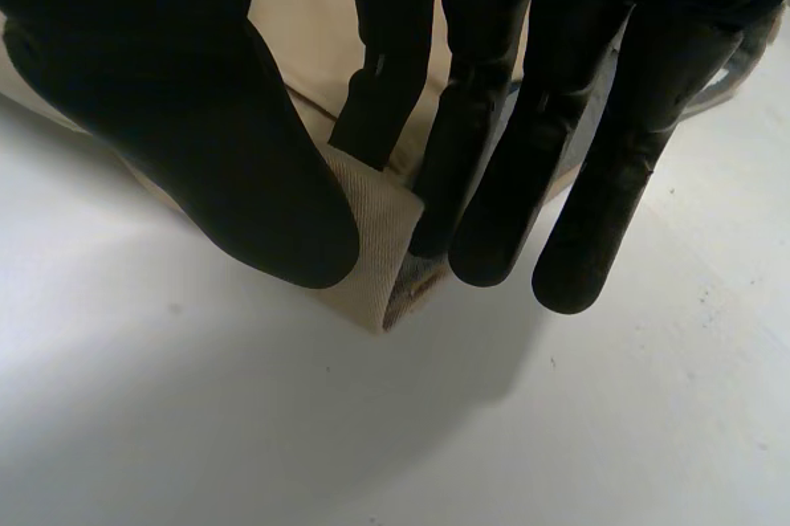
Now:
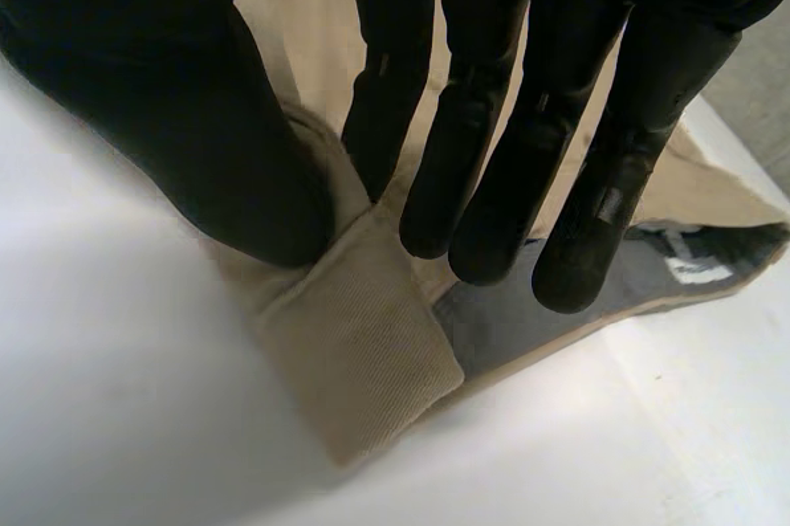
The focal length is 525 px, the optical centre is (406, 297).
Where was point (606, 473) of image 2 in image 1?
[641, 285]
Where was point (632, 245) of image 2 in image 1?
hidden
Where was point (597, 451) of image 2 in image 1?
[628, 267]
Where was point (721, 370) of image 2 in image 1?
[732, 171]
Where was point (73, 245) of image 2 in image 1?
[89, 195]
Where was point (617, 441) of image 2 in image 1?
[645, 255]
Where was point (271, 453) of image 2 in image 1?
[331, 331]
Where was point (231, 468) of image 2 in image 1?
[300, 351]
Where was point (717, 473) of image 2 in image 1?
[747, 263]
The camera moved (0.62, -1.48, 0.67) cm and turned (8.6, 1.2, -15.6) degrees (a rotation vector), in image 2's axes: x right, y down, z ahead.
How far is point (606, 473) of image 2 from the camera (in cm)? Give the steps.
In image 1: (641, 285)
Lens distortion: small
Corrected for the turn = (641, 285) rotated by (-8.6, -1.2, 15.6) degrees = (616, 426)
Shift in y = 426 - 473 = -47 px
Pixels from centre = 426 - 297 = 129 px
Depth = (focal length * move down - pixels from centre * move ahead) / shift = (525 * (-1.48) - 129 * 0.67) / (-47) = (-777 - 86.43) / (-47) = -863.43 / (-47) = 18.4 cm
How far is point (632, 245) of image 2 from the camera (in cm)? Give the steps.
In image 1: hidden, so can't triangulate
Depth by eye: about 27.0 cm
